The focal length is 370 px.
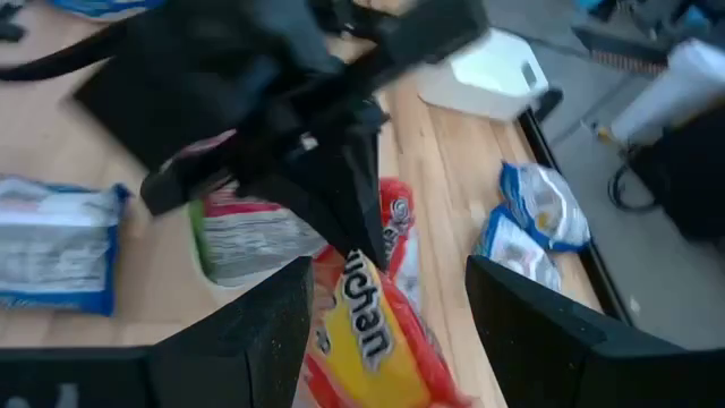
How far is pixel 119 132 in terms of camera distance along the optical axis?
113 mm

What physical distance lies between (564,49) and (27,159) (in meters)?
3.641

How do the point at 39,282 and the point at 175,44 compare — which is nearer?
the point at 175,44

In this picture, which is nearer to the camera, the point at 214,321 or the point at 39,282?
the point at 214,321

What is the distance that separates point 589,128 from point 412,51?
280.4 centimetres

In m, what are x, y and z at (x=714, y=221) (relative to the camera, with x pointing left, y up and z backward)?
(-1.914, -0.087, -1.958)

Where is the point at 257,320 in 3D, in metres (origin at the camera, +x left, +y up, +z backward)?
(0.018, -0.021, -0.066)

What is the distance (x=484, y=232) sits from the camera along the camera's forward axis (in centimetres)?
43.1

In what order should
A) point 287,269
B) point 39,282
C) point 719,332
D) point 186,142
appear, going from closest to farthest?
point 287,269
point 186,142
point 39,282
point 719,332

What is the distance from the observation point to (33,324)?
273 millimetres

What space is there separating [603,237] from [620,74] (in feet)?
6.739

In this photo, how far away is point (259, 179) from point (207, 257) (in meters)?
0.140

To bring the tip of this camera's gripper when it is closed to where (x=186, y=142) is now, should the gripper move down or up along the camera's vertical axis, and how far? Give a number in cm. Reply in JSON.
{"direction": "up", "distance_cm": 3.8}

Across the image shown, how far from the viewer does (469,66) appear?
60.3cm

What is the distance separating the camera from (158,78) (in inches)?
4.12

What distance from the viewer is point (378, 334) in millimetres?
151

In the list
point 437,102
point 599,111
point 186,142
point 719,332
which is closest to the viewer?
point 186,142

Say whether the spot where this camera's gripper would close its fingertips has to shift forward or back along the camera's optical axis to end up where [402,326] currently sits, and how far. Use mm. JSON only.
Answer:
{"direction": "forward", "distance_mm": 41}

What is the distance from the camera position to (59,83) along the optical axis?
398 millimetres

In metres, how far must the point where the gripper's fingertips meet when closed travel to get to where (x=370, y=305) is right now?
0.053

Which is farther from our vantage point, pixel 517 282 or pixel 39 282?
pixel 39 282

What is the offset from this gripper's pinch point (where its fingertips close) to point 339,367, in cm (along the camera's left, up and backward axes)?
(1.9, -5.0, -4.5)

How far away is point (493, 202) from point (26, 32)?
0.609 m

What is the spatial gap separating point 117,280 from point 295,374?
0.291m

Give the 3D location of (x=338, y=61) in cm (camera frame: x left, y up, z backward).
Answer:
(0.9, 6.3, -16.0)

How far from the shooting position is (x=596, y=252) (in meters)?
0.487

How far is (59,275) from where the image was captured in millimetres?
276
